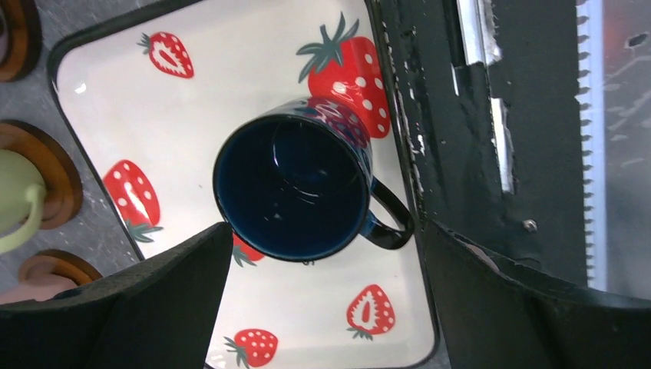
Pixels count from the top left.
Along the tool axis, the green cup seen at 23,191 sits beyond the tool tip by 9.9 centimetres.
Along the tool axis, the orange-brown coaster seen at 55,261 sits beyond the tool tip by 8.1 centimetres.
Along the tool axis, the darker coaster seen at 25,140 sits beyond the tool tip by 14.0 centimetres.
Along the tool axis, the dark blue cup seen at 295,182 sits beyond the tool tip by 8.7 centimetres.
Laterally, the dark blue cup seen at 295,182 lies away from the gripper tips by 2.5 centimetres left.
